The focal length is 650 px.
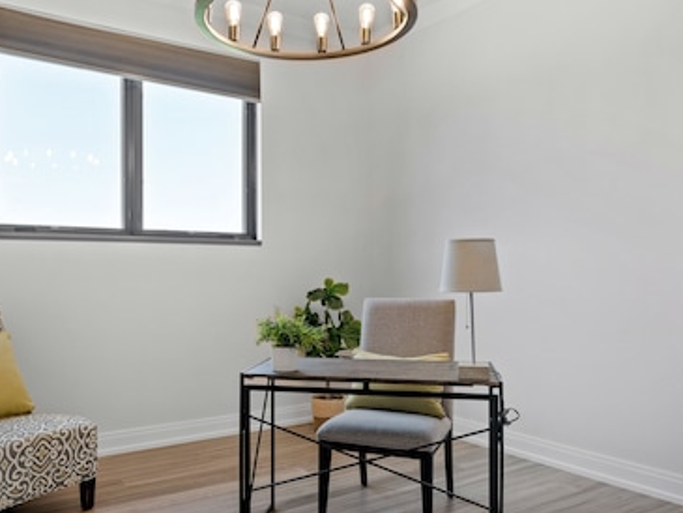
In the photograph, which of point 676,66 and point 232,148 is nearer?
point 676,66

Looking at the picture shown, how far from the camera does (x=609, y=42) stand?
3.64 meters

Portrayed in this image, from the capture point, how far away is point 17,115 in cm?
371

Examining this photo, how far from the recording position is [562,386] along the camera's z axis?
12.5ft

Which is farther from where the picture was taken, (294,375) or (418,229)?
(418,229)

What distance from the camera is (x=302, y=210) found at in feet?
15.7

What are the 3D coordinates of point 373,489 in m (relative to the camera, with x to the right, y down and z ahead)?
(0.16, 1.18, 3.28)

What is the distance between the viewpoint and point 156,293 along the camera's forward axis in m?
4.10

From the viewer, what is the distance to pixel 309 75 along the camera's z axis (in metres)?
4.83

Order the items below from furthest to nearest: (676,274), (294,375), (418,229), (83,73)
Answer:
(418,229), (83,73), (676,274), (294,375)

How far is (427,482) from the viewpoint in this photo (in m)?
2.65

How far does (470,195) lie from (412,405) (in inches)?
73.6

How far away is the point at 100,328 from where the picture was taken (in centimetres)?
386

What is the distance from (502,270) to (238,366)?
1.86 m

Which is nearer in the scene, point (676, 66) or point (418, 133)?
point (676, 66)

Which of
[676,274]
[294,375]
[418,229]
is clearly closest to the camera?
[294,375]

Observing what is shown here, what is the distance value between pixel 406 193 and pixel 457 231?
0.58 meters

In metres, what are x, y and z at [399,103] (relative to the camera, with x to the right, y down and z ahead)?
(0.42, -1.13, 4.92)

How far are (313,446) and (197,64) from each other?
2.61 metres

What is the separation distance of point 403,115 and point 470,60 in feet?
2.21

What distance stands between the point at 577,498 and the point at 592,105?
2.08m

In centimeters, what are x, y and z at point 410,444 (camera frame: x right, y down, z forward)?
(27, 75, 261)

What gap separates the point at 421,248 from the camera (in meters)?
4.73
